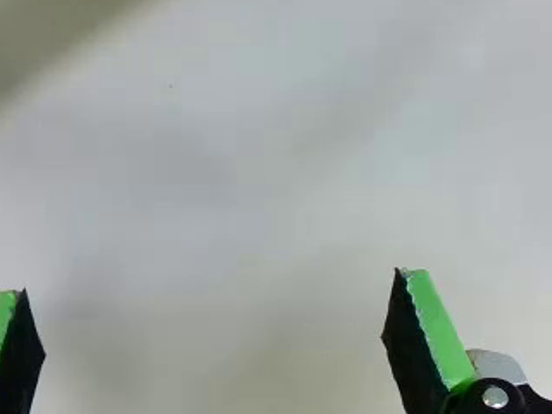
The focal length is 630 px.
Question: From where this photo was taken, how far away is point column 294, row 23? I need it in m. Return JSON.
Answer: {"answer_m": 0.233}

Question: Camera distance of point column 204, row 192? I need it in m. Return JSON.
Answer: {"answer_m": 0.236}

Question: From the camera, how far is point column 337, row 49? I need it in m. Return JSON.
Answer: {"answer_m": 0.234}

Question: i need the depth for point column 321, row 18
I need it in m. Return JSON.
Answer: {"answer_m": 0.233}

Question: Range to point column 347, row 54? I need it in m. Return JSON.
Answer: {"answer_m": 0.234}

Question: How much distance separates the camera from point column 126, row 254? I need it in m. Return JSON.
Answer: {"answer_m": 0.237}

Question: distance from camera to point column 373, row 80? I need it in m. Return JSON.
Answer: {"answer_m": 0.234}

